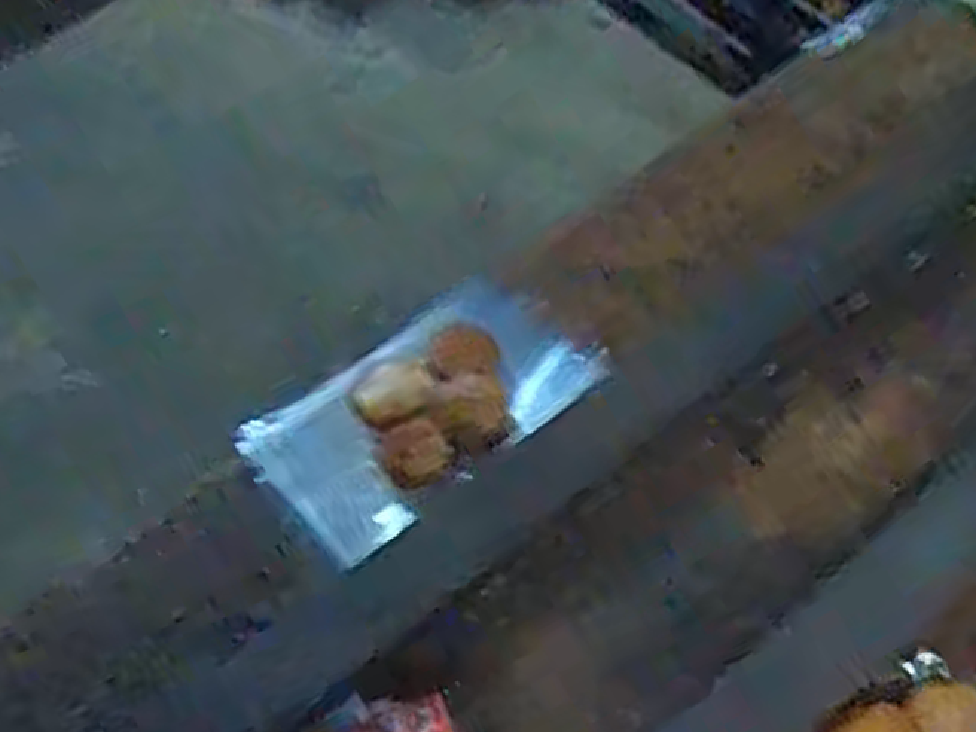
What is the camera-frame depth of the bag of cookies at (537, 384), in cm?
78.2
